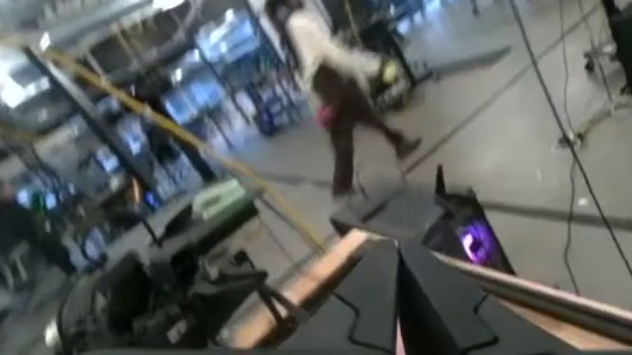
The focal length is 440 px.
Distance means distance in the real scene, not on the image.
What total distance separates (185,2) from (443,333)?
5.31m

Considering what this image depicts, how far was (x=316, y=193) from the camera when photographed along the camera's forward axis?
390.8cm

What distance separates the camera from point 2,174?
4332 millimetres

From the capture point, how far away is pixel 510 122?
3084 millimetres

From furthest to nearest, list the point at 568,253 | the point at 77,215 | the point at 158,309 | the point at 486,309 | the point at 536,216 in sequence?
the point at 77,215 > the point at 536,216 > the point at 568,253 > the point at 158,309 > the point at 486,309

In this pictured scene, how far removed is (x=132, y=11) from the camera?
4619 millimetres

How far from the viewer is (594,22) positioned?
3.72 m

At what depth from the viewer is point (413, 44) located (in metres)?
4.91

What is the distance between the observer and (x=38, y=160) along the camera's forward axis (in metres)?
4.34

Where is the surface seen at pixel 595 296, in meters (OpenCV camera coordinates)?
(0.996, 0.426, 1.483)

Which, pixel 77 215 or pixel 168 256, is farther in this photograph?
pixel 77 215

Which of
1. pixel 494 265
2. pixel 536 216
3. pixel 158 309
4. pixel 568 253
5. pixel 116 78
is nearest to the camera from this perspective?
pixel 158 309

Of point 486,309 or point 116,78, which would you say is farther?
point 116,78

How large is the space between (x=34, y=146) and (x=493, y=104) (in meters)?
4.11

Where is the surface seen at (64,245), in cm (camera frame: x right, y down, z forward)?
(-243.9, 66.4, 457.8)

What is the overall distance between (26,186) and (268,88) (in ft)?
8.40

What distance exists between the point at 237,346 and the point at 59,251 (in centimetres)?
449.6

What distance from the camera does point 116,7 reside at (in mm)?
4562

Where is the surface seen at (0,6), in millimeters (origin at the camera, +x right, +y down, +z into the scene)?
(-2624, -1440, 3985)

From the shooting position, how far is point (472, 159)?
9.662 ft

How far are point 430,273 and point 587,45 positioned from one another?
4.20 m

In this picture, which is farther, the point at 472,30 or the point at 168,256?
the point at 472,30

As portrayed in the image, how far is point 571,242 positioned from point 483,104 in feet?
6.84
